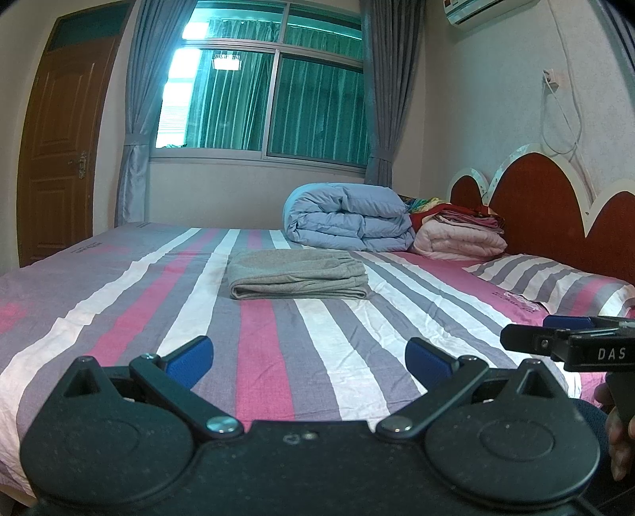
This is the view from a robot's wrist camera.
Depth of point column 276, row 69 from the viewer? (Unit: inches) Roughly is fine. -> 66 inches.
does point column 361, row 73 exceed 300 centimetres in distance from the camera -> Nope.
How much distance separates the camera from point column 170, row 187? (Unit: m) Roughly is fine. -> 1.65 metres.
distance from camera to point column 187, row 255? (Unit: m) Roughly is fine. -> 0.78 metres.
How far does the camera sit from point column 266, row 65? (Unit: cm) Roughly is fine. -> 168 centimetres.
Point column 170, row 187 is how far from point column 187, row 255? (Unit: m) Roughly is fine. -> 1.13 metres.
